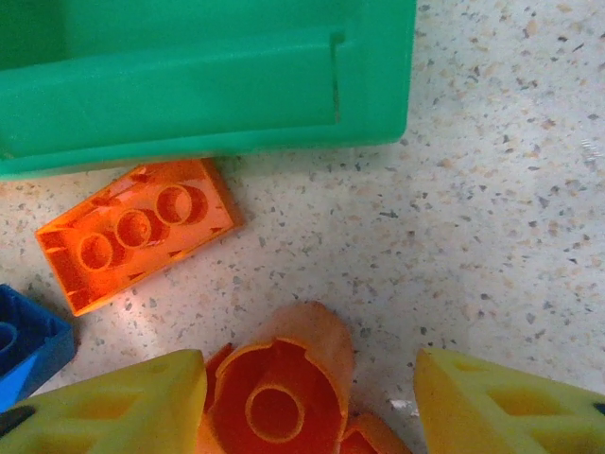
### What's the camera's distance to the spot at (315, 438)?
0.092 metres or so.

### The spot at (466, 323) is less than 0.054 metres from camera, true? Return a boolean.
false

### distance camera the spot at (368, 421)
The spot at (368, 421) sits about 0.108 metres away.

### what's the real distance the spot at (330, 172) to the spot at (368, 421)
I'd say 0.076 metres.

